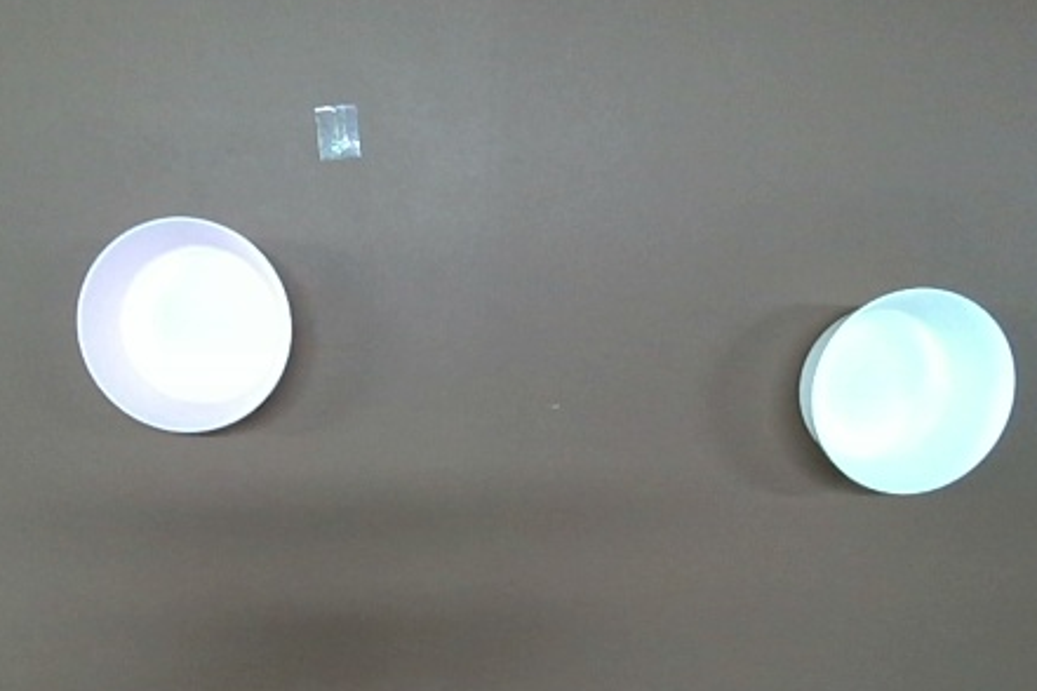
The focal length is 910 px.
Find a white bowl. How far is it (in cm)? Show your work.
Location: (186, 316)
Opposite edges: (184, 217), (184, 431)
Size in the image = 431 - 217 = 214 px
True size ~ 12.2 cm
Distance = focal length * true size / size in the image = 910 * 12.2 / 214 = 51.9 cm
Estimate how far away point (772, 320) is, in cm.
54.1
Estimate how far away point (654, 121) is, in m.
0.519
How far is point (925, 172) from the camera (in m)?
0.527
